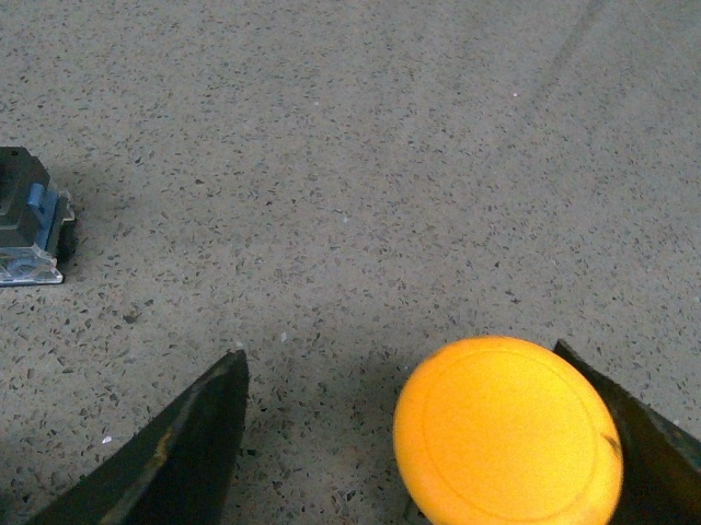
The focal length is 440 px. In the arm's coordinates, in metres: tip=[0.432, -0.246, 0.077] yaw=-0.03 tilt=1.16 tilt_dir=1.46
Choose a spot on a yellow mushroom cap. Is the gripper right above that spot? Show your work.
Yellow mushroom cap: at (508, 432)
Where the gripper would land: (347, 420)
Error right in the image: about 0.013 m
Error up in the image: about -0.022 m
Image right, in the arm's axes = (cos(yaw), sin(yaw)) = (cos(-0.03), sin(-0.03)) = (1.000, -0.030)
Image up, in the arm's axes = (-sin(yaw), cos(yaw)) = (0.030, 1.000)
Move = error right * image right + error up * image up = 0.013 * (1.000, -0.030) + (-0.022) * (0.030, 1.000) = (0.012, -0.022) m
New position = tip + move = (0.432, -0.246) + (0.012, -0.022) = (0.444, -0.268) m
Length of the move = sqrt(0.012^2 + (-0.022)^2) = 0.025 m
Lined up (within 0.02 m)? 0.025 >= 0.02, so no
